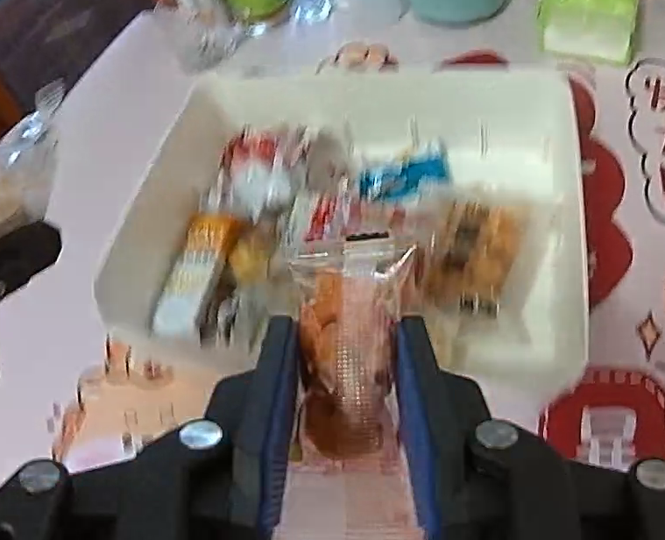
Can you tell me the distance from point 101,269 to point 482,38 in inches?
17.44

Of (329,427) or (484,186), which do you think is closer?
(329,427)

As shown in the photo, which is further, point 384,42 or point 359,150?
point 384,42

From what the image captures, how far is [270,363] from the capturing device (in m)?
0.10

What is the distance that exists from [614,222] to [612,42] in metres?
0.20

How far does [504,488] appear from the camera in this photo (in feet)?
0.23

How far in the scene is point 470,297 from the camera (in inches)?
12.94

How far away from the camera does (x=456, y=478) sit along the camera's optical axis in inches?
2.90

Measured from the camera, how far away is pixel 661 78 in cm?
43.4

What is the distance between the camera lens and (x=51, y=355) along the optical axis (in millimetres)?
433

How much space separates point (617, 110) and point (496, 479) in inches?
18.19

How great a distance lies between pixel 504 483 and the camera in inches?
2.79

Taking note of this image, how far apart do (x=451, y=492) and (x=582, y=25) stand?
510mm

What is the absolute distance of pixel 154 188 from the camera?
1.316ft

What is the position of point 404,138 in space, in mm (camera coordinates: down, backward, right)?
(-112, -445, 62)

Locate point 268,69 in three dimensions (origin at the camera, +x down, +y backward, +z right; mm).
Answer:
(-226, -576, -74)

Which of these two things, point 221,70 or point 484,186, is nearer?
point 484,186

